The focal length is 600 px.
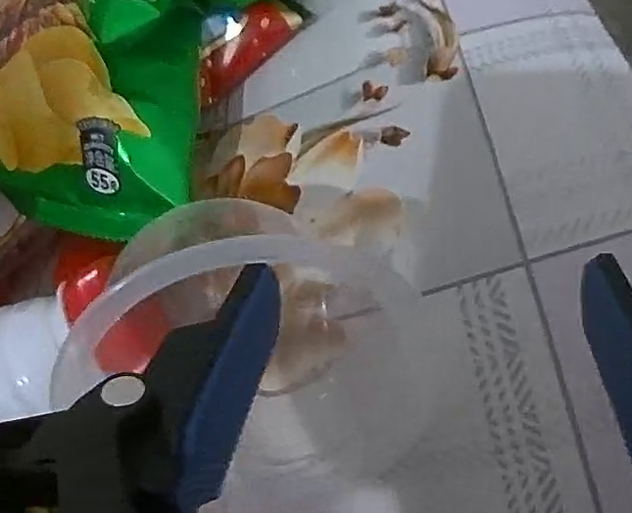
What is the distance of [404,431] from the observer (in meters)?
0.164

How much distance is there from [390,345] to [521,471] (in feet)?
0.176

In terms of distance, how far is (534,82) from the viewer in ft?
0.646

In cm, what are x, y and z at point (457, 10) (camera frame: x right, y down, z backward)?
(5.7, -10.1, -23.1)

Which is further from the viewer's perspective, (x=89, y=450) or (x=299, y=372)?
(x=299, y=372)

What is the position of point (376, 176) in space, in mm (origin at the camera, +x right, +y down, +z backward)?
(21, -28, -208)

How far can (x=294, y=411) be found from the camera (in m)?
0.182

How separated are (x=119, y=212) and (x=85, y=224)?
0.015m

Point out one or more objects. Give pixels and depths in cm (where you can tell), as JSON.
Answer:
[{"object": "green chips bag", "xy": [106, 67], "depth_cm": 21.1}, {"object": "clear plastic cup", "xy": [341, 370]}]

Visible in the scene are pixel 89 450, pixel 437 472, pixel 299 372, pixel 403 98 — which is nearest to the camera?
pixel 89 450

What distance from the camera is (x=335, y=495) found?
0.165m

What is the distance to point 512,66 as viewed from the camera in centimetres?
20.4

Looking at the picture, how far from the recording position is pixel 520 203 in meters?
0.177

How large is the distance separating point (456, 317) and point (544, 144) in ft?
0.211

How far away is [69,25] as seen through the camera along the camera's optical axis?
8.10 inches

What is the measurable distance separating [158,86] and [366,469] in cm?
15.4

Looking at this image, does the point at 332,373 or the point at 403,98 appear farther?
the point at 403,98

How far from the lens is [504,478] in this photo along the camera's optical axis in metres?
0.146
